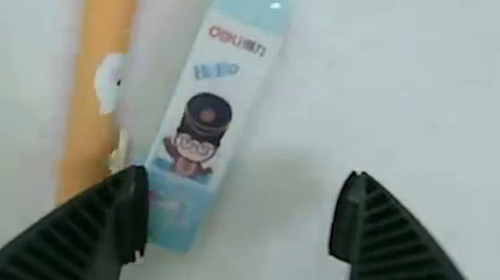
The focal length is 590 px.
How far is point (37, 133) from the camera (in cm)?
15.0
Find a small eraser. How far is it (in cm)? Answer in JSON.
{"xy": [236, 49], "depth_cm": 13.7}
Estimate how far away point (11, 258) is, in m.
0.101
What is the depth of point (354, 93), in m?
0.142
